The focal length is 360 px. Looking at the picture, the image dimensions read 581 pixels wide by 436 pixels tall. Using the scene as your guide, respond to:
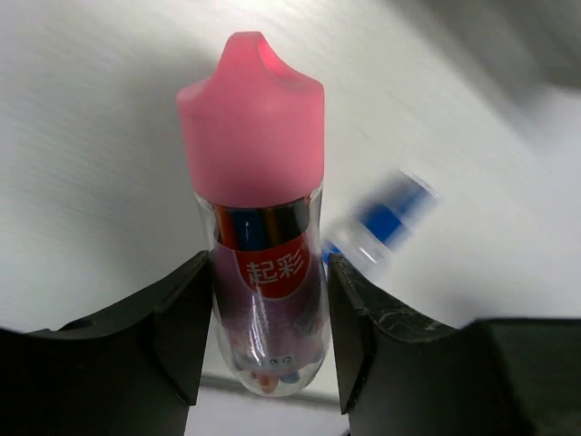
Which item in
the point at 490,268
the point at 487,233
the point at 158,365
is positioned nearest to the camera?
the point at 158,365

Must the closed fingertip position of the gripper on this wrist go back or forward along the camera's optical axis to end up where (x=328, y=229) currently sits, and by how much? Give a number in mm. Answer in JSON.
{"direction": "forward", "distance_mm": 78}

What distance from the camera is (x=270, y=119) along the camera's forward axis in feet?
0.297

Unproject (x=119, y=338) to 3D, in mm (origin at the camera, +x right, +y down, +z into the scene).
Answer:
(-30, 21, 64)

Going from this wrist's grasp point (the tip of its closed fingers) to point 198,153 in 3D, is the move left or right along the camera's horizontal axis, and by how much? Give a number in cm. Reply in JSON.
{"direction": "left", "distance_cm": 1.8}

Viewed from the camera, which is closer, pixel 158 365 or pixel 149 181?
pixel 158 365

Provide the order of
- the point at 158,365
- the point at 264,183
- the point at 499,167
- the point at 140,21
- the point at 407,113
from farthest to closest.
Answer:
the point at 499,167, the point at 407,113, the point at 140,21, the point at 264,183, the point at 158,365

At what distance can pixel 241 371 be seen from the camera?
5.61 inches

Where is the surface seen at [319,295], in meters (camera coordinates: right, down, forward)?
(0.013, 0.028, 0.135)

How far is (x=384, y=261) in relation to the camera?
257 millimetres

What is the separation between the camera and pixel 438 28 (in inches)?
7.27

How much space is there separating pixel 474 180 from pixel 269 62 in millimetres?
203

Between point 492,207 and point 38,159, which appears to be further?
point 492,207

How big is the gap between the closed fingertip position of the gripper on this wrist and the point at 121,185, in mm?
89

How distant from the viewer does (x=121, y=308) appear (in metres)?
0.087

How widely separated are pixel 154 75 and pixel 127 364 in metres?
0.136

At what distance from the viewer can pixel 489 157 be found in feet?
0.776

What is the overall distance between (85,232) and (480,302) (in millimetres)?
316

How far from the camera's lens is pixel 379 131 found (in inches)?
8.05

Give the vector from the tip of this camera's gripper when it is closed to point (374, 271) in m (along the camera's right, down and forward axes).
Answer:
(0.071, 0.019, 0.110)

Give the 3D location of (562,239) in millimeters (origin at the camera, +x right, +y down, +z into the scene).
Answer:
(239, 15, 303)

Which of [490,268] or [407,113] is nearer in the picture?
[407,113]

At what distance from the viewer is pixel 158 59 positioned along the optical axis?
0.515ft

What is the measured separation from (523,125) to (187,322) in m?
0.244

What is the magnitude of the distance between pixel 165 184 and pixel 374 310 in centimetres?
13.6

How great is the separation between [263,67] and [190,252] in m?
0.141

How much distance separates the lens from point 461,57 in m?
0.196
